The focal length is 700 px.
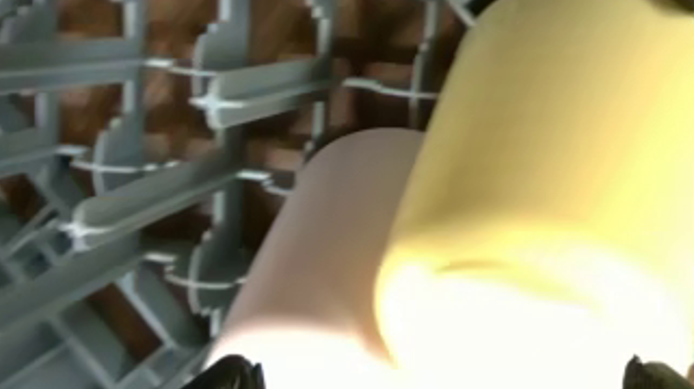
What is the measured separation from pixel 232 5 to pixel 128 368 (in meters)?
0.155

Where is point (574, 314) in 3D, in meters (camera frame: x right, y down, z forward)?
(0.042, 0.022, 0.126)

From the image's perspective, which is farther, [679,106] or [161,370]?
[161,370]

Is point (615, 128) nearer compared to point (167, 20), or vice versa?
point (615, 128)

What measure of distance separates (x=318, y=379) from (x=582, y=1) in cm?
10.3

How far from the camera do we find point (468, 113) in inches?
5.97

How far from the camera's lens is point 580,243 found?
0.406 feet

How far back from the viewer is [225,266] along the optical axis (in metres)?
0.275

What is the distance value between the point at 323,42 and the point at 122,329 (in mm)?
148

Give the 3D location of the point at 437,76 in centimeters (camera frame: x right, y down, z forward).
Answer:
(3.2, -4.1, 24.3)

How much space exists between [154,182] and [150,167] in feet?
0.142

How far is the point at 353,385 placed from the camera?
0.150 metres

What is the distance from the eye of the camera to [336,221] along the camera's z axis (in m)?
0.175

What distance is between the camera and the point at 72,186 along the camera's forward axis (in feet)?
0.957

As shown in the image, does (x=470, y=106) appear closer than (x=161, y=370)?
Yes

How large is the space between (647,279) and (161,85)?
0.669ft

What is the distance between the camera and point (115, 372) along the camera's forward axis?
0.302 metres

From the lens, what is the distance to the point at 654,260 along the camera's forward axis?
12.5 centimetres

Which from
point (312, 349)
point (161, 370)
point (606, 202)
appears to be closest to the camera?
point (606, 202)

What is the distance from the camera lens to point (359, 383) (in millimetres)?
149

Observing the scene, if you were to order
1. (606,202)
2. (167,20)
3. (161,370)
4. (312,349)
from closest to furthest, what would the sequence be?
(606,202), (312,349), (167,20), (161,370)

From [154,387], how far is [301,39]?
148 millimetres

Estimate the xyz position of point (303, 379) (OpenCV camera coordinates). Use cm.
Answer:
(-0.8, 3.8, 15.1)
